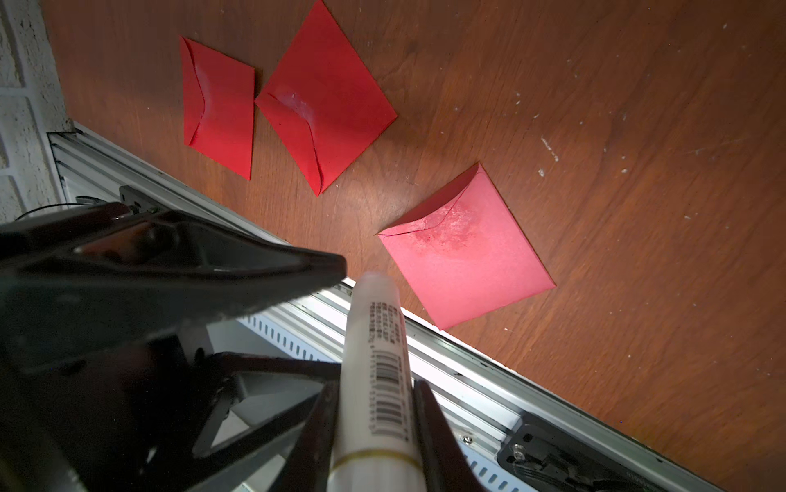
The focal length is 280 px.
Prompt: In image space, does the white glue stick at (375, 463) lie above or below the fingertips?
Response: below

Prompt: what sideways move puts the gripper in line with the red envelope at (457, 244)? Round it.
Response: right: 6 cm

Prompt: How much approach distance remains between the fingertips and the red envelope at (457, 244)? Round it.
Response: 15 cm

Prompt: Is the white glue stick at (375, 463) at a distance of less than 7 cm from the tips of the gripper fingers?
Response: yes

